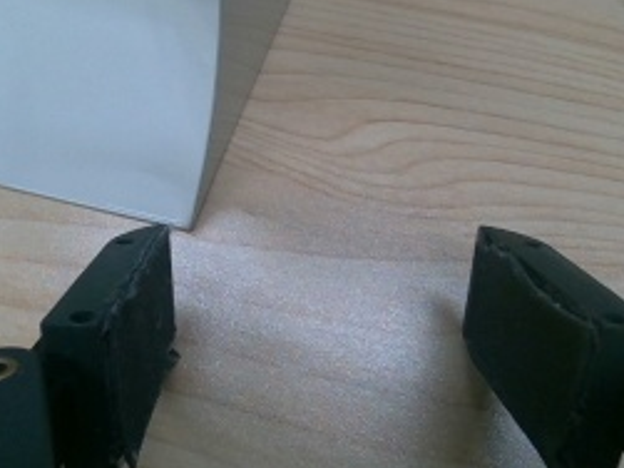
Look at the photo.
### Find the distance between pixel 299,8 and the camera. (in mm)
157

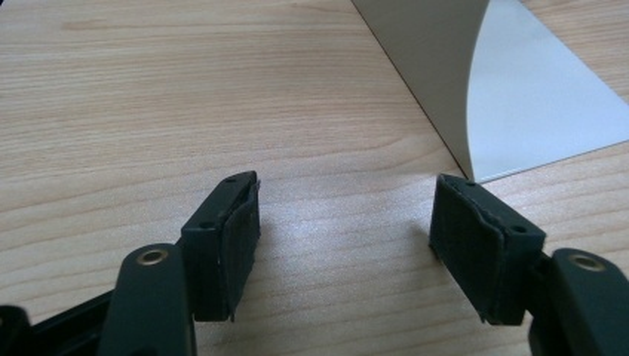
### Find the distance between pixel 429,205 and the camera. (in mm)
113

